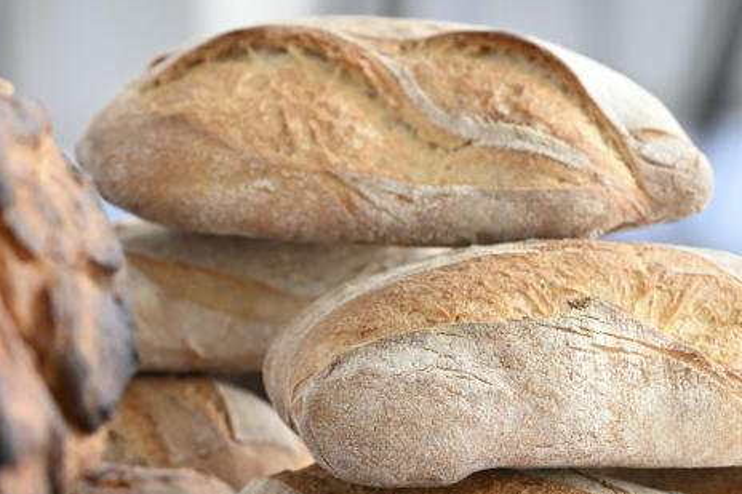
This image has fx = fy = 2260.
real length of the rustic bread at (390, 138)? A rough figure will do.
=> 26 cm
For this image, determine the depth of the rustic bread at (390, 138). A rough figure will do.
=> 95 cm
